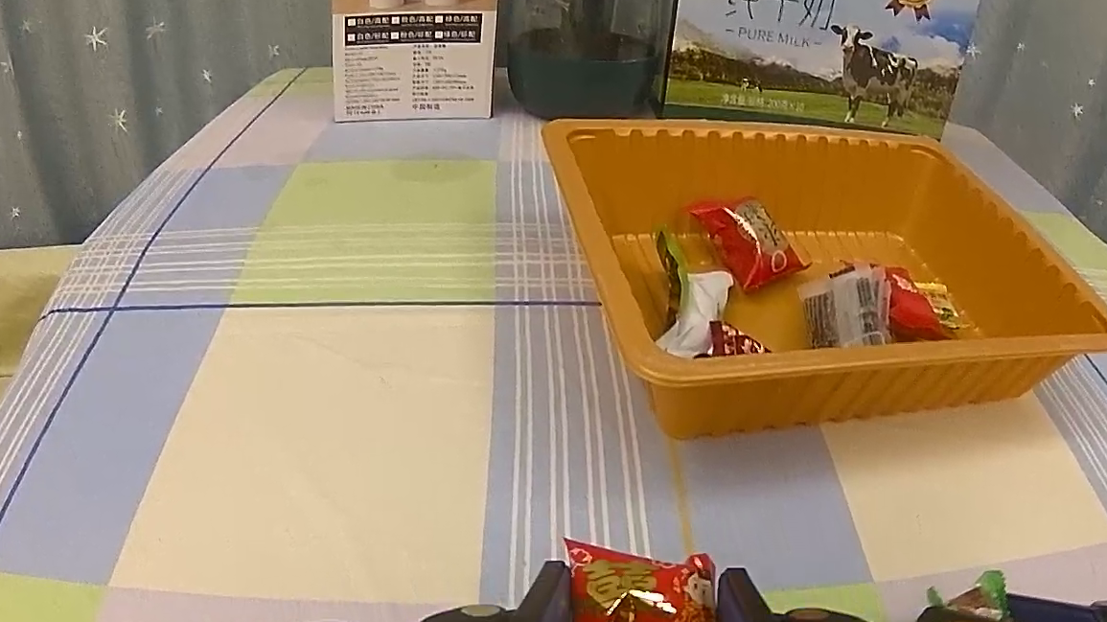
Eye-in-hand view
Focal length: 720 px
<question>Which way should a virtual pan shift the view, right or left, so that the red candy located at (754, 249) drifts toward the centre?</question>
<answer>right</answer>
<question>If one arm comes in from the left edge of the photo and another from the right, which arm is farther from the red candy located at (754, 249), right or left?</question>
<answer>left</answer>
